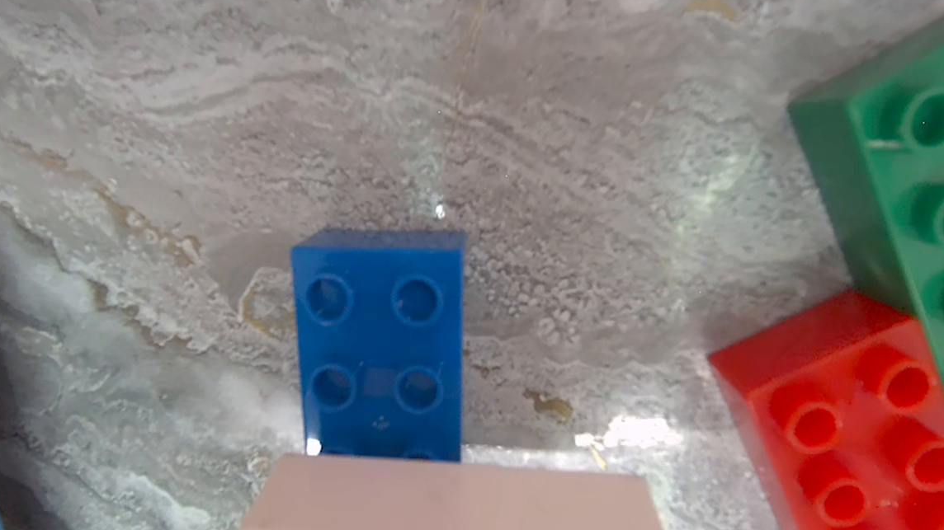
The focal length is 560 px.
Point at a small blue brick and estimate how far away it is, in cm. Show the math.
Pixel: (379, 283)
Opposite edges: (298, 343), (462, 346)
Size in pixels = √((462 - 298)² + (346 - 343)²) = 164 px
Actual size ≈ 3.1 cm
Depth = focal length · actual size / size in pixels = 560 · 3.1 / 164 = 10.6 cm
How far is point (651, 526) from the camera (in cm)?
8.3
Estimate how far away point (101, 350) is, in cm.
13.1
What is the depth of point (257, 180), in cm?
11.8
